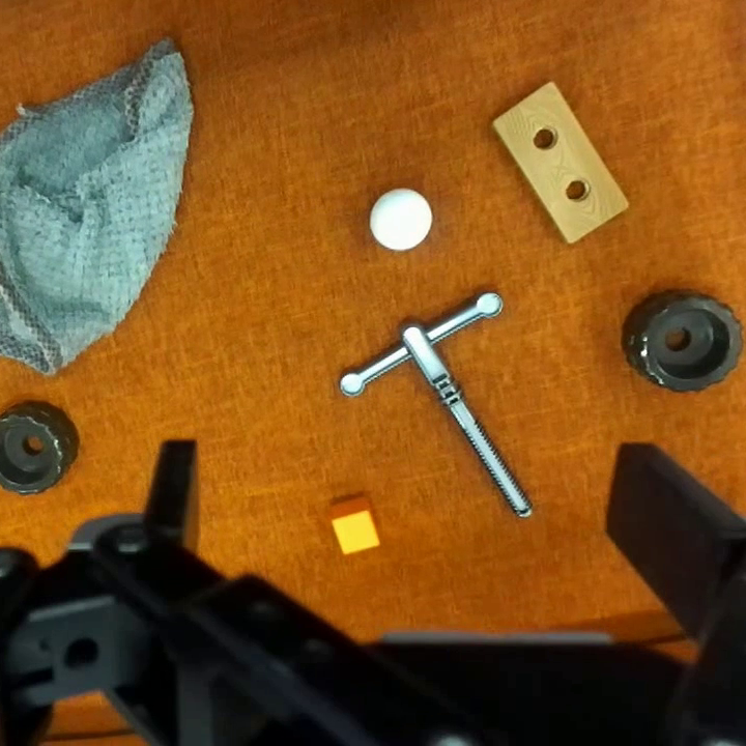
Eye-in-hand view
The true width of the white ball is 3.7 cm.
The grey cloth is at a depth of 46.5 cm.
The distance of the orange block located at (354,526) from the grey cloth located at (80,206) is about 26.7 cm.
